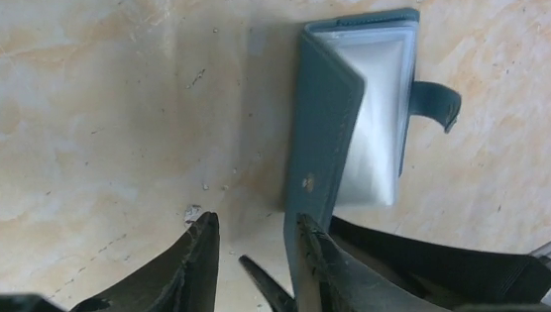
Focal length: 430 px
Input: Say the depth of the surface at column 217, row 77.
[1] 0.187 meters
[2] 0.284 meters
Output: 1
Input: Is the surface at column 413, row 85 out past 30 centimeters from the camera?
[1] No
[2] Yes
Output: 1
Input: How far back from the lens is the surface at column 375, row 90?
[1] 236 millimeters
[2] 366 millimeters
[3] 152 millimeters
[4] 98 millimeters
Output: 1
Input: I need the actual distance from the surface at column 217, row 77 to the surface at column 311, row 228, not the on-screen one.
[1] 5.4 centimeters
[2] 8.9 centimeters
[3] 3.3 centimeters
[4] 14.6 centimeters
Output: 2
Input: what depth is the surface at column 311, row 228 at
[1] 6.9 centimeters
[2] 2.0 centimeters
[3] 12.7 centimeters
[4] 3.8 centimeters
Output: 3
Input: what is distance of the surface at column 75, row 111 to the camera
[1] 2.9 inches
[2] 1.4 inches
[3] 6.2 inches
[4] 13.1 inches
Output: 3
